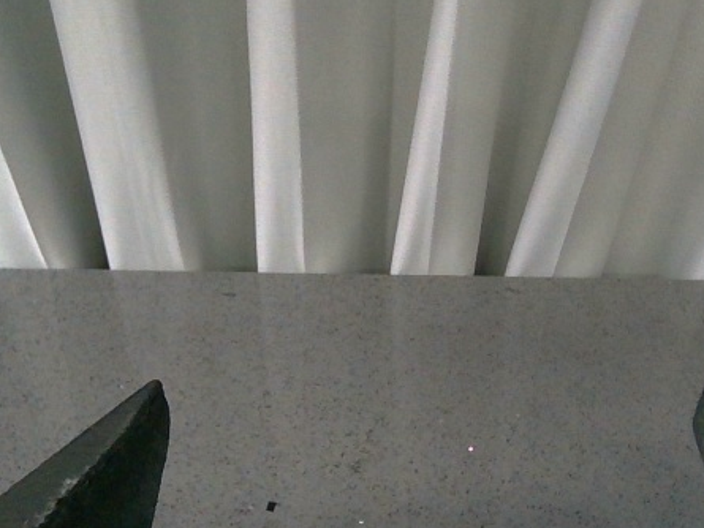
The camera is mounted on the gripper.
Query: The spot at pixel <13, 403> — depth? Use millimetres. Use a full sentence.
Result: From the viewpoint of this photo, the spot at pixel <13, 403> is 480 mm away.
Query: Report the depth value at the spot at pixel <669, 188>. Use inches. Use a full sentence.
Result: From where the picture was taken, the spot at pixel <669, 188> is about 24 in away.
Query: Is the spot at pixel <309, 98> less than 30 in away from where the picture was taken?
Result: Yes.
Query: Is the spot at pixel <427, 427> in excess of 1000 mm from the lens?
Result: No.
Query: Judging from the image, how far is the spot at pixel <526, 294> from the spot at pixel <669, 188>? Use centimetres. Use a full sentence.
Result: The spot at pixel <669, 188> lies at a distance from the spot at pixel <526, 294> of about 17 cm.
